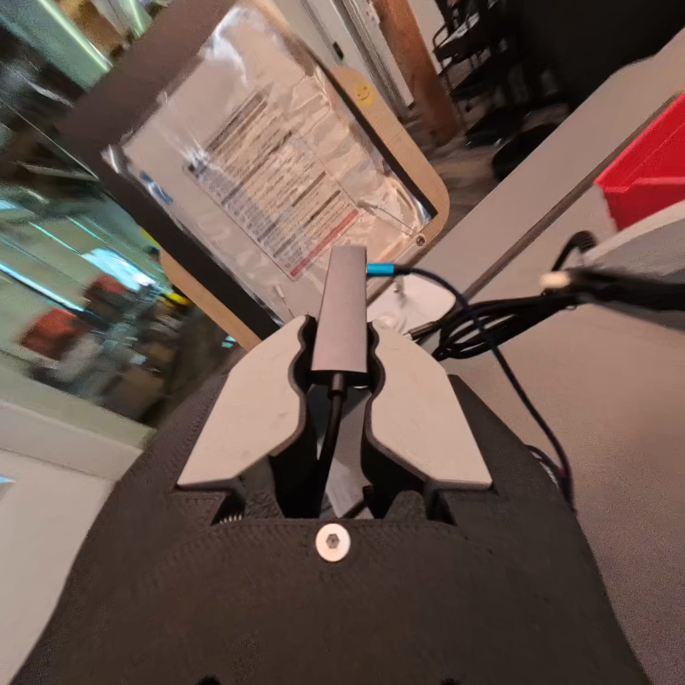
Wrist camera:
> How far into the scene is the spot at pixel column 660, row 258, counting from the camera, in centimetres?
It's 8.2 centimetres away.
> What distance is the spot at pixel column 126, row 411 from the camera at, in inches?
Around 124.3 inches.
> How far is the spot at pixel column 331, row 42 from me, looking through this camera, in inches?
Depth: 122.1 inches.
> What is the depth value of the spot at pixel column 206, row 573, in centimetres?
4.6 centimetres or so.
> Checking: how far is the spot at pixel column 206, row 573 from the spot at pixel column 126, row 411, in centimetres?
396.7 centimetres or so.
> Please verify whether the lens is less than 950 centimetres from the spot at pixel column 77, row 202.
Yes
